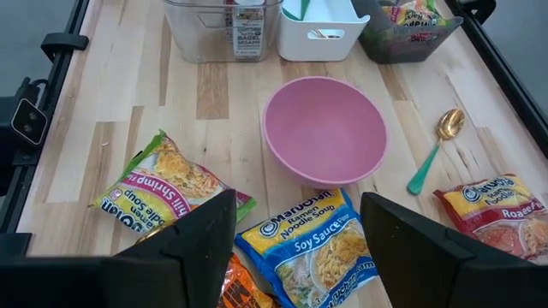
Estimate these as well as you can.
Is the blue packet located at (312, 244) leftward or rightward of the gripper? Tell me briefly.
Confirmed: right.
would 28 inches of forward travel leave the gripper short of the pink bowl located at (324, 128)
no
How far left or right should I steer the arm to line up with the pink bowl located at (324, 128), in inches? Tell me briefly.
2.3 inches to the right or so.
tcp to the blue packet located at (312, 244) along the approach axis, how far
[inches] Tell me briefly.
Around 5.3 inches forward.
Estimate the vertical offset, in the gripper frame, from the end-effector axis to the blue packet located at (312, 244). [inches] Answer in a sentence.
Go 4.9 inches down.
